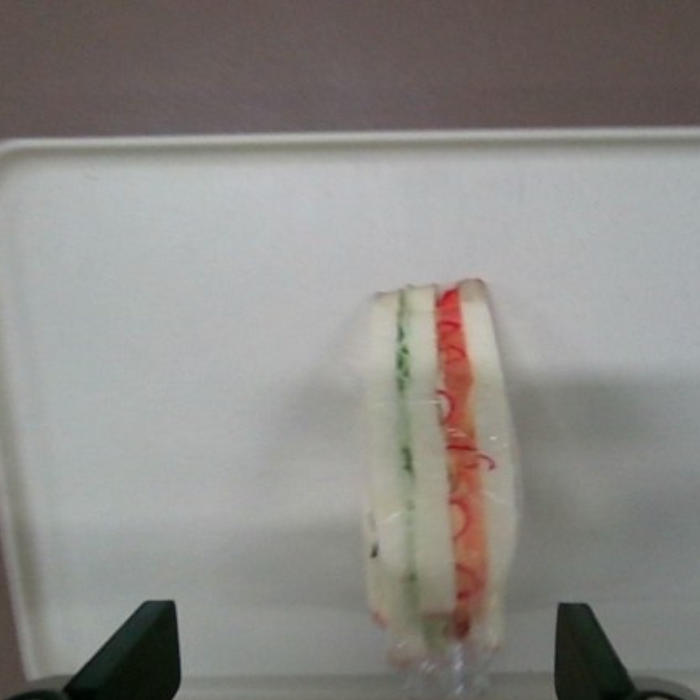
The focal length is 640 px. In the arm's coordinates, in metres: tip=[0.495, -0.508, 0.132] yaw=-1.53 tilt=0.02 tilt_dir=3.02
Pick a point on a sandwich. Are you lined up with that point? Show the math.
Sandwich: at (437, 497)
Going straight down, the gripper lands at: (382, 541)
Offset right in the image ≈ 0.018 m
Offset up in the image ≈ 0.011 m
Image right, in the arm's axes = (cos(yaw), sin(yaw)) = (cos(-1.53), sin(-1.53)) = (0.041, -0.999)
Image up, in the arm's axes = (-sin(yaw), cos(yaw)) = (0.999, 0.041)
Move = offset right * image right + offset up * image up = 0.018 * (0.041, -0.999) + 0.011 * (0.999, 0.041) = (0.012, -0.018) m
New position = tip + move = (0.495, -0.508) + (0.012, -0.018) = (0.507, -0.526) m
Distance to move = sqrt(0.012^2 + (-0.018)^2) = 0.022 m
Lined up (within 0.02 m)? 0.022 >= 0.02, so no
